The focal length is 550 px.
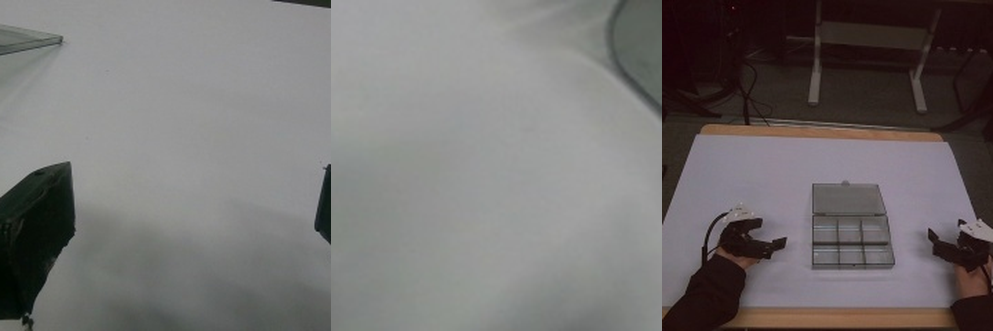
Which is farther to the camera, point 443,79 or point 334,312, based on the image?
point 443,79

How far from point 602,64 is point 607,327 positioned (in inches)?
3.49

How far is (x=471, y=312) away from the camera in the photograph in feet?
0.384

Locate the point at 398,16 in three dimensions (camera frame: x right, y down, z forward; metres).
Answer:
(-0.029, -0.044, 0.161)

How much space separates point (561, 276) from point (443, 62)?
6.9cm

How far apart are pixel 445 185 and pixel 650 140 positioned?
6.9 centimetres

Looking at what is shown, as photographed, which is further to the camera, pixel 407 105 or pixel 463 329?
pixel 407 105

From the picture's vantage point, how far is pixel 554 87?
0.165m

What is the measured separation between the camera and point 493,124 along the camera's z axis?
0.149 m

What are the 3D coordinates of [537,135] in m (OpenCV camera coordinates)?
(0.011, -0.008, 0.152)

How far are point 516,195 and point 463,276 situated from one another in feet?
0.089

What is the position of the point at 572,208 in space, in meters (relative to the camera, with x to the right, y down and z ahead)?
(0.019, 0.011, 0.142)

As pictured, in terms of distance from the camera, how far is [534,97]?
0.526 feet

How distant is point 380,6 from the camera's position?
16.0 centimetres

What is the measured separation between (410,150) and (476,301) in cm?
4.1

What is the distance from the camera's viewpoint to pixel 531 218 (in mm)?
136

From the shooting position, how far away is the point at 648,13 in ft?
0.538

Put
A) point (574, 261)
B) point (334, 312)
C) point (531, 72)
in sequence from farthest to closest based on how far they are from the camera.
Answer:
1. point (531, 72)
2. point (574, 261)
3. point (334, 312)

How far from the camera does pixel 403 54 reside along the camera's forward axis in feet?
0.500

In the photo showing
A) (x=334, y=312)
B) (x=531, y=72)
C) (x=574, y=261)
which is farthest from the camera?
(x=531, y=72)

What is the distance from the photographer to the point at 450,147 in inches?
5.51

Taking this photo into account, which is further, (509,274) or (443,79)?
(443,79)

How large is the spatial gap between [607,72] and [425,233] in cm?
8.8
